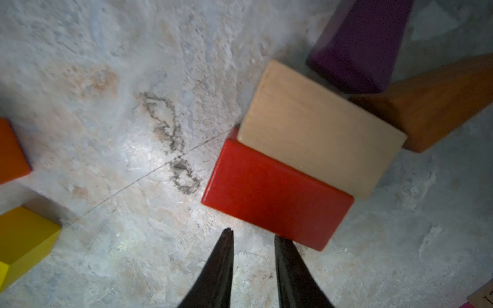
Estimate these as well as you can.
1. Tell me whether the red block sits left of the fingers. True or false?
False.
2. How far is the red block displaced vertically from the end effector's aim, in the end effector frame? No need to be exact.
36 millimeters up.
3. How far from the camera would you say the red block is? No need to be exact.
80 millimeters.
